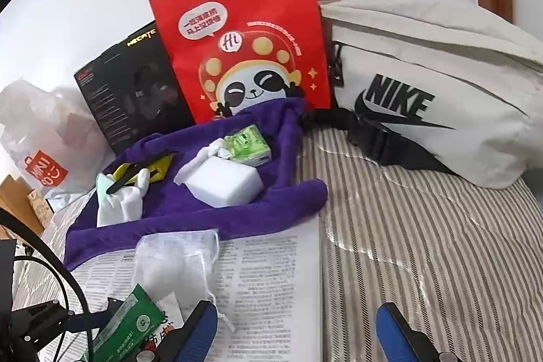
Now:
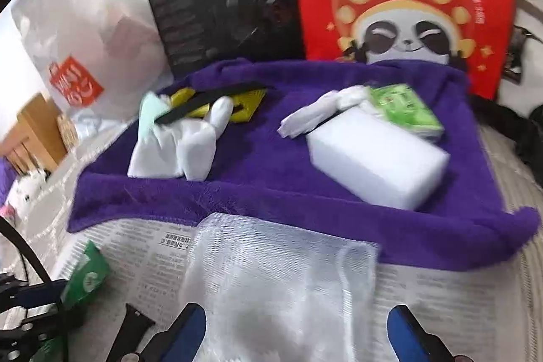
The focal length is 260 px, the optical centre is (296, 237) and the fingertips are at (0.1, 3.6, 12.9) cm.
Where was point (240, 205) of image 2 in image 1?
[153, 227]
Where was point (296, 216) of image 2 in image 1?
[179, 225]
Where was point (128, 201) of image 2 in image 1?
[99, 243]
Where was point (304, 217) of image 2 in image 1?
[183, 225]
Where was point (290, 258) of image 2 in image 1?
[177, 248]
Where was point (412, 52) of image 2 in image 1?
[258, 97]
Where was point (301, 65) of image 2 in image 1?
[191, 130]
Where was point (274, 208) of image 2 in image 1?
[169, 224]
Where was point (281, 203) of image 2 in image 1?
[172, 220]
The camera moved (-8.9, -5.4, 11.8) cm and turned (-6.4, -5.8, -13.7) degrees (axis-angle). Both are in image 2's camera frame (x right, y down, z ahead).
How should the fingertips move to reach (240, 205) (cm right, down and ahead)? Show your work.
Match in image 1: (153, 227)
Lens distortion: too large to triangulate
Depth: about 14.3 cm
Right of the camera = (x - centre x) * depth / focal length = (240 - 296) * 14.3 / 260 = -3.1 cm
Down from the camera = (y - centre y) * depth / focal length = (205 - 237) * 14.3 / 260 = -1.8 cm
From the fingertips = (right, down, depth) - fingertips = (-3.1, -1.8, 14.3) - (0.1, 3.6, 12.9) = (-3.2, -5.4, 1.4) cm
Between the fingers? no
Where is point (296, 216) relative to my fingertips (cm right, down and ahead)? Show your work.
Match in image 1: (179, 225)
Lens distortion: too large to triangulate
Depth: about 13.5 cm
Right of the camera = (x - centre x) * depth / focal length = (296 - 296) * 13.5 / 260 = 0.0 cm
Down from the camera = (y - centre y) * depth / focal length = (216 - 237) * 13.5 / 260 = -1.1 cm
From the fingertips = (right, down, depth) - fingertips = (0.0, -1.1, 13.5) - (0.1, 3.6, 12.9) = (-0.1, -4.7, 0.6) cm
Between the fingers? no
